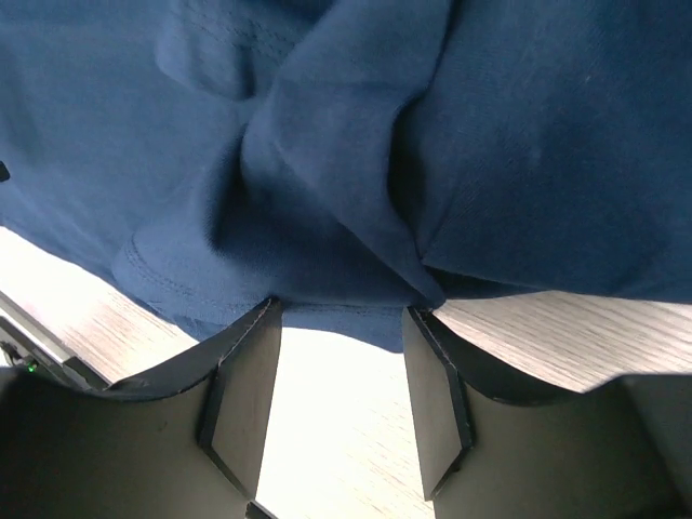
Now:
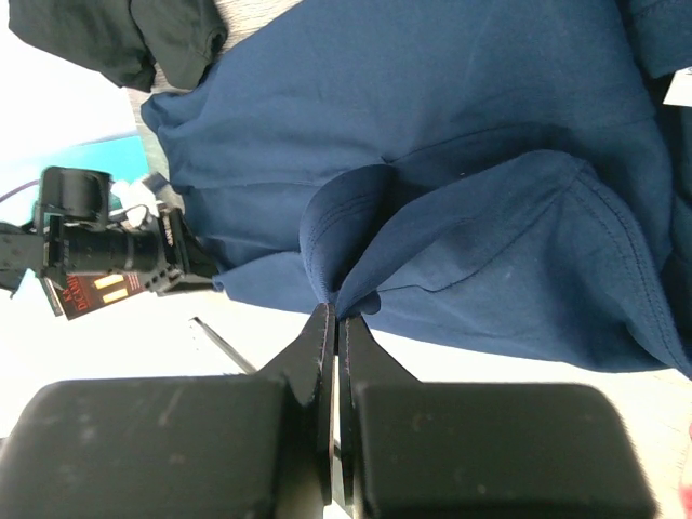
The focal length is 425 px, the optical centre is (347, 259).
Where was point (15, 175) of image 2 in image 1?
out of view
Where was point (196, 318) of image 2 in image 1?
out of view
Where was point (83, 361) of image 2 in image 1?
out of view
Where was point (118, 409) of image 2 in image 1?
on the gripper
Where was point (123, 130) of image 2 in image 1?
out of view
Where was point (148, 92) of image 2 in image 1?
out of view
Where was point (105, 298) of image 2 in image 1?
out of view
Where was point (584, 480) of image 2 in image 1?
on the gripper
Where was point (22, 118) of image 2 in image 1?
out of view
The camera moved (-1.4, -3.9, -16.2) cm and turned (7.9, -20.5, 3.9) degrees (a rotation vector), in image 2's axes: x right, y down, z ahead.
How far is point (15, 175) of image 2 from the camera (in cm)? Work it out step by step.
Same point in image 1: out of view, so can't triangulate
Depth by eye ~ 62.5 cm
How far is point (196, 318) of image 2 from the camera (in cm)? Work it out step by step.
Same point in image 1: out of view, so can't triangulate
Depth by eye ~ 84.0 cm
